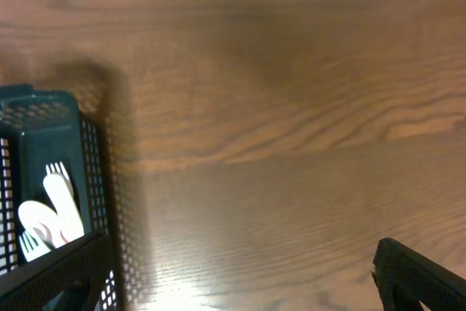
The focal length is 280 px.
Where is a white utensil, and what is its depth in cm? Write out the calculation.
Position in the image: (34, 249)
Edge pixels: (22, 249), (41, 239)
Apparent size = √((41 - 22)² + (249 - 239)²) = 21 px
Physical size ≈ 2.3 cm
Depth = focal length · physical size / apparent size = 280 · 2.3 / 21 = 30.7 cm
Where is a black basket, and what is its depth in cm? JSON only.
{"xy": [31, 130], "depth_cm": 34.7}
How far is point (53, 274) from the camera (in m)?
0.070
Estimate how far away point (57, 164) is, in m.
0.337
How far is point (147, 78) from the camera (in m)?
0.370
